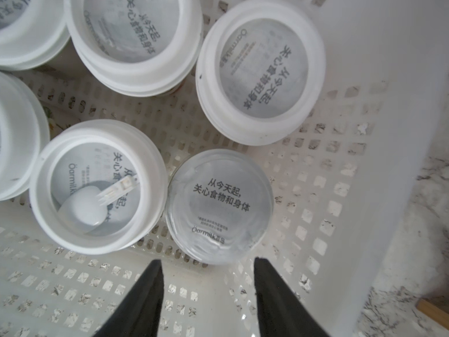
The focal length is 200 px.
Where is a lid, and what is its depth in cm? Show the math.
Location: (219, 204)
Opposite edges: (201, 261), (235, 151)
Apparent size = √((235 - 201)² + (261 - 151)²) = 115 px
Physical size ≈ 7.1 cm
Distance = focal length · physical size / apparent size = 200 · 7.1 / 115 = 12.3 cm
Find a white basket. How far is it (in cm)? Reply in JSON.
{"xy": [6, 284], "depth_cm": 13.5}
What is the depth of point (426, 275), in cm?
20.7
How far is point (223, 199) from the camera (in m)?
0.13
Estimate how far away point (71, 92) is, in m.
0.17
